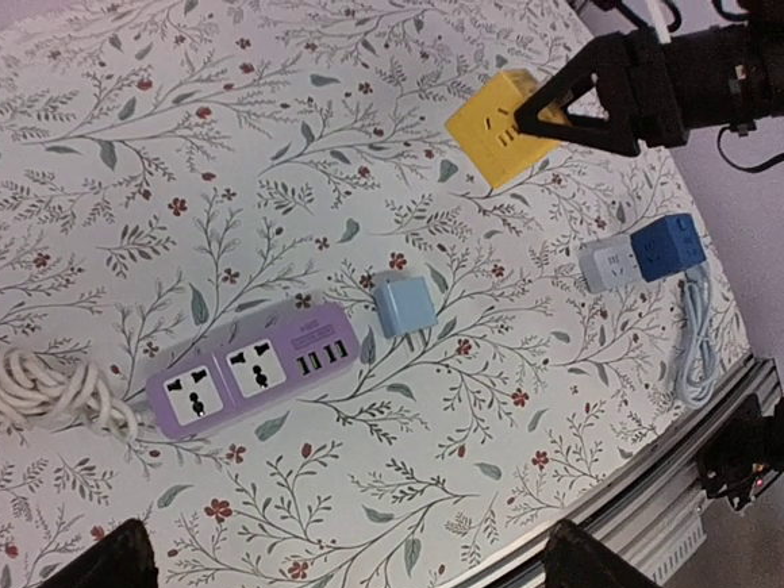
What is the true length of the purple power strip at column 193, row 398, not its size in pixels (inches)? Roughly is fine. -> My estimate is 6 inches.
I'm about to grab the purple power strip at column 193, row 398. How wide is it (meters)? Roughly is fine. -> I'd say 0.05 meters.
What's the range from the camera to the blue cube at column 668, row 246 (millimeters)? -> Maybe 405 millimeters.
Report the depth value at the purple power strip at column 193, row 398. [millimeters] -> 307 millimeters or so.
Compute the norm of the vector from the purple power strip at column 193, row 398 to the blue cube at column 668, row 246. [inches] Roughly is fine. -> I get 19 inches.
